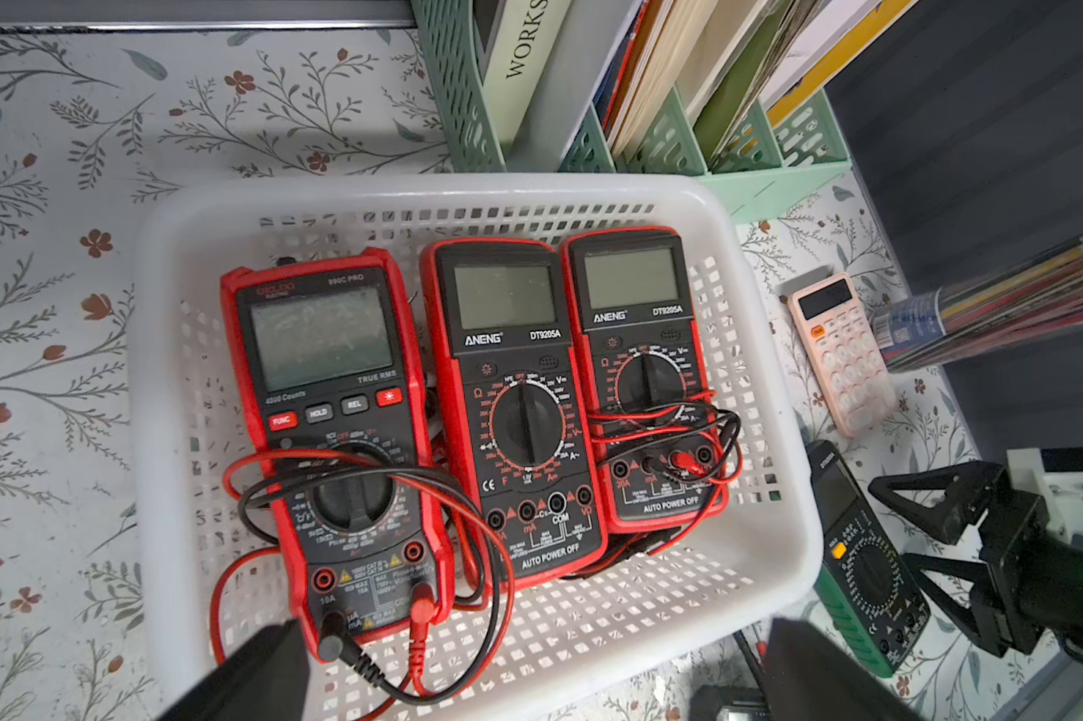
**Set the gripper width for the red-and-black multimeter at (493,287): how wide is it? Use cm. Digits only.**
8.3

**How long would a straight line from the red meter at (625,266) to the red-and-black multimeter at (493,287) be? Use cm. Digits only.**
9.6

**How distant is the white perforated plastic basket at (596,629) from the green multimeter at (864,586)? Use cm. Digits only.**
26.6

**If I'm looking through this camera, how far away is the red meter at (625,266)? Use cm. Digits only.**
32.7

